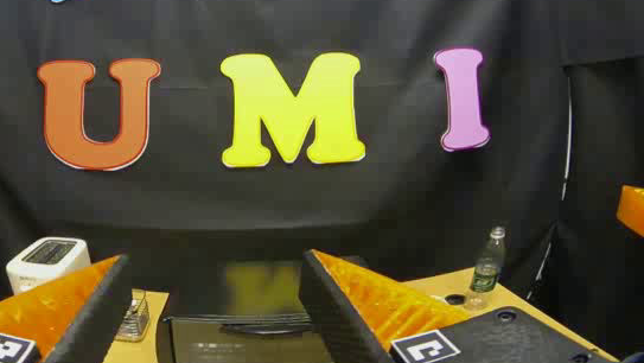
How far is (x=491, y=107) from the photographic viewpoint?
0.897m

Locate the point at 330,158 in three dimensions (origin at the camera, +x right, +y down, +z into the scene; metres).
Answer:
(0.019, -0.057, 0.841)

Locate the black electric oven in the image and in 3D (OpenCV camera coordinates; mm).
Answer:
(244, 345), at (-79, 242, 436)

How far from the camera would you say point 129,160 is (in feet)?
2.456

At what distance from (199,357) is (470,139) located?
77.3 cm

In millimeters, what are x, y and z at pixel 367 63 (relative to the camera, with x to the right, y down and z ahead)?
(114, -302, 840)

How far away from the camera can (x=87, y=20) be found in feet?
2.181

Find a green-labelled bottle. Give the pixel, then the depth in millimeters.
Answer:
[486, 265], 659 millimeters

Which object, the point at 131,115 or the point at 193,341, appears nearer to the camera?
the point at 193,341

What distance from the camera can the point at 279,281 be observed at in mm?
564

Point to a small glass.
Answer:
(134,319)

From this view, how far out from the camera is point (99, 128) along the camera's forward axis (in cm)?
72.3

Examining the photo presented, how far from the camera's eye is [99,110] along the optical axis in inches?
28.13

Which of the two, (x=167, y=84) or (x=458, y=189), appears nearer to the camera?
(x=167, y=84)

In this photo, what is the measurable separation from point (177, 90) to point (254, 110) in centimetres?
17.6

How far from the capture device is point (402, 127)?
85.8cm

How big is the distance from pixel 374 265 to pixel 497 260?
1.081 feet

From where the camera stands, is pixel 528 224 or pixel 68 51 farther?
pixel 528 224

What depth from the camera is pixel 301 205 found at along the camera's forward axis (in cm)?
83.6

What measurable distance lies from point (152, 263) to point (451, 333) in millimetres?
833
